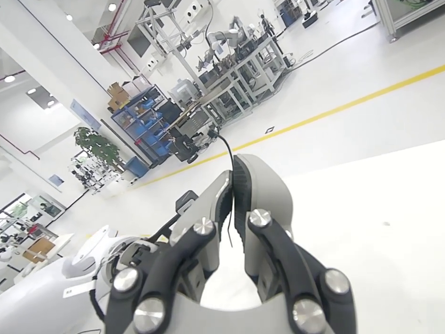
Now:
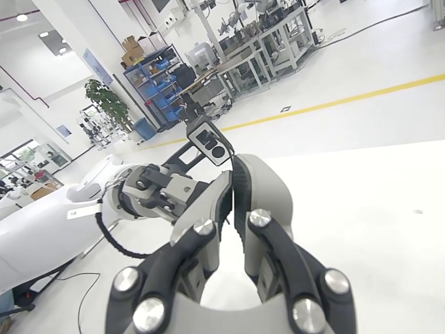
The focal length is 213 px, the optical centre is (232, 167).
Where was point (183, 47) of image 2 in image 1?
[166, 85]
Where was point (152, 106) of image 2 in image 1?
[141, 144]
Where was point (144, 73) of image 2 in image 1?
[131, 114]
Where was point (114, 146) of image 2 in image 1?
[107, 189]
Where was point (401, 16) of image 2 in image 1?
[359, 34]
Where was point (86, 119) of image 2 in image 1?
[78, 166]
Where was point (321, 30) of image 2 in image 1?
[291, 54]
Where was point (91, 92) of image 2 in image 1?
[81, 139]
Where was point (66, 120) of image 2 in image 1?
[58, 169]
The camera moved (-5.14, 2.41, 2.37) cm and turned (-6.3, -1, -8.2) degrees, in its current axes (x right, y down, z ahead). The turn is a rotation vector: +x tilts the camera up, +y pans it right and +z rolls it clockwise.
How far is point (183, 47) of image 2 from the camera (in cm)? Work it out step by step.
Same point in image 1: (166, 85)
Lens distortion: small
Without the rotation = (166, 85) rotated by (6.3, 1, 8.2) degrees = (181, 48)
Shift in x = 181 - 183 = -2 px, too small to triangulate
Depth ≈ 546.1 cm
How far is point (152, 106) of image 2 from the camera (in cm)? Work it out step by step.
Same point in image 1: (141, 144)
Lens distortion: small
Without the rotation = (141, 144) rotated by (6.3, 1, 8.2) degrees = (149, 107)
Shift in x = 149 - 152 = -3 px, too small to triangulate
Depth ≈ 474.4 cm
